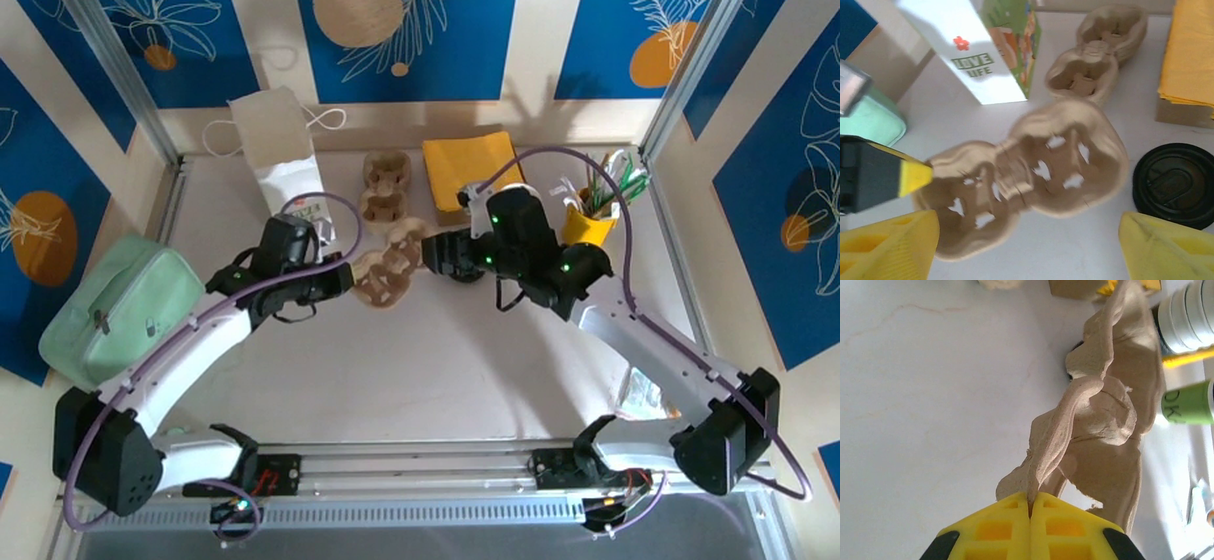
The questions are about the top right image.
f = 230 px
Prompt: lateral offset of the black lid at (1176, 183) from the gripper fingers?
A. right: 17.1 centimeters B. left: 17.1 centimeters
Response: A.

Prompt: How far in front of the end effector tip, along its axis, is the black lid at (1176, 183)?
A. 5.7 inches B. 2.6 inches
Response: A.

